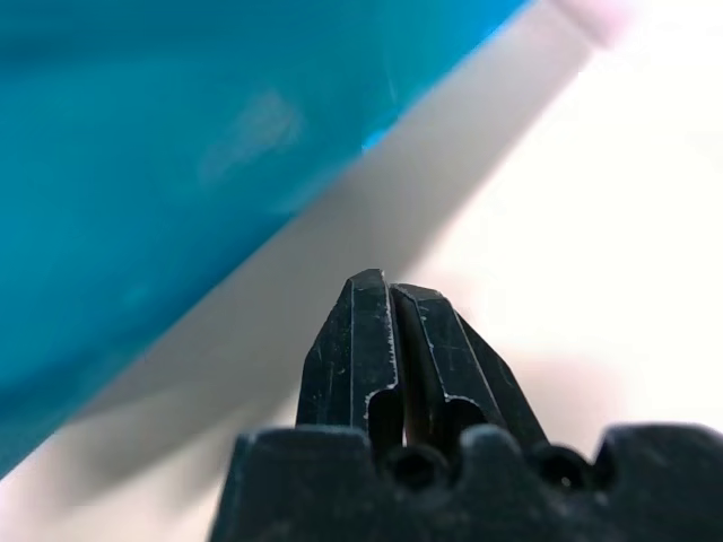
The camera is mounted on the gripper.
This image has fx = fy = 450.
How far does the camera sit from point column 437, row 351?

About 0.070 meters.

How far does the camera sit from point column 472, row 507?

About 0.050 meters.

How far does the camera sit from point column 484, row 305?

About 0.134 meters.

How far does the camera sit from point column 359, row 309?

About 0.079 meters.

